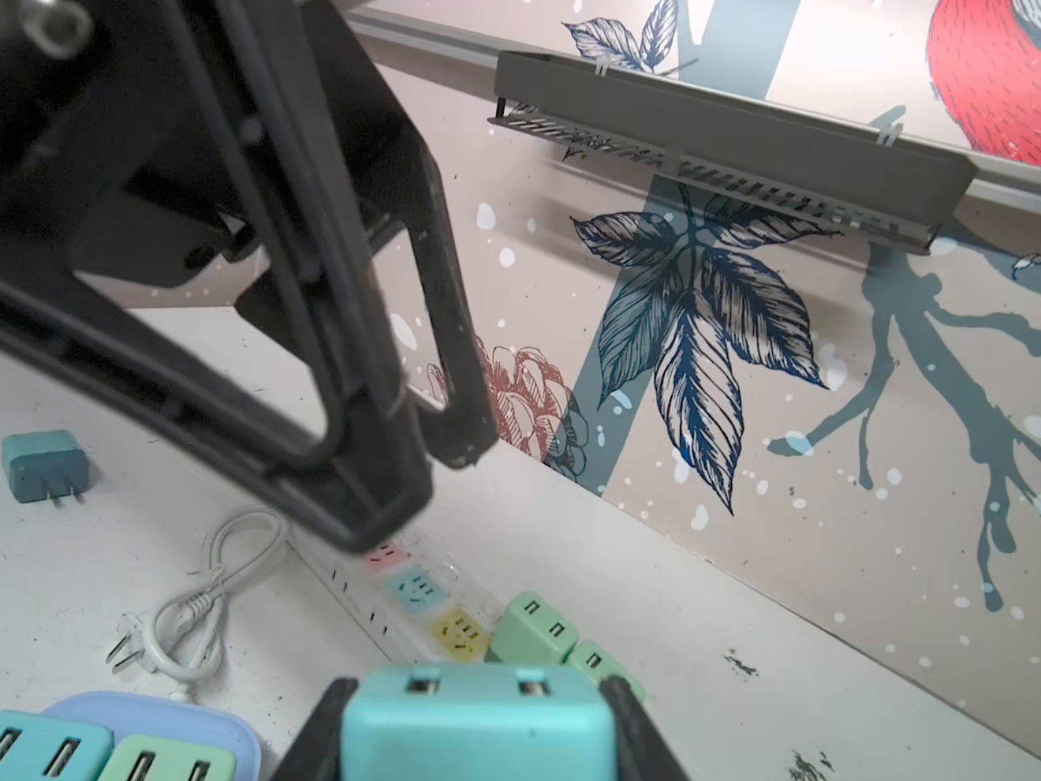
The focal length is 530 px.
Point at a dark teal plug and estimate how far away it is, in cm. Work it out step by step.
Position in the image: (43, 468)
Edges: (43, 432), (51, 499)
Size in pixels = √((51 − 43)² + (499 − 432)²) = 67 px
Actual size ≈ 4.5 cm
Depth = focal length × actual size ÷ size in pixels = 530 × 4.5 ÷ 67 = 35.6 cm
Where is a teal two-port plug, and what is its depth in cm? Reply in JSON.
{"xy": [477, 771], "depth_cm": 7.2}
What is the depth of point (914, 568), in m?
0.537
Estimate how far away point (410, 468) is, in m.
0.072
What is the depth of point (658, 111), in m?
0.444
